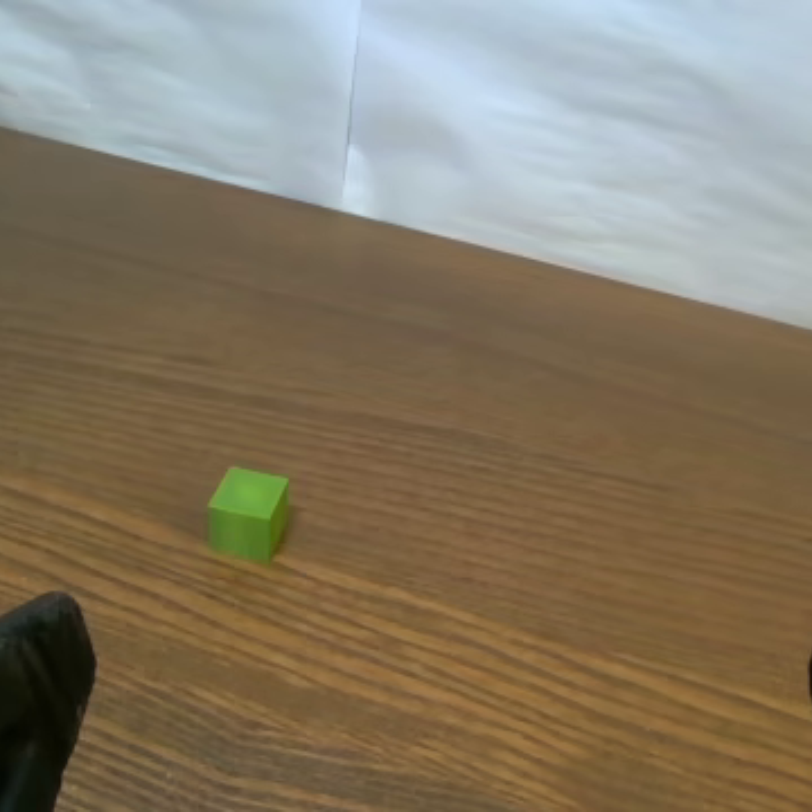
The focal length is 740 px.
[request] Which way should I jog the tool to line it up with the green cube, left or right?
[reply] Left
[request] Give the along-axis distance from the fingertip plane to the green cube. Roughly is fine. Don't use digits.
[reply] One hundred eighty-six millimetres
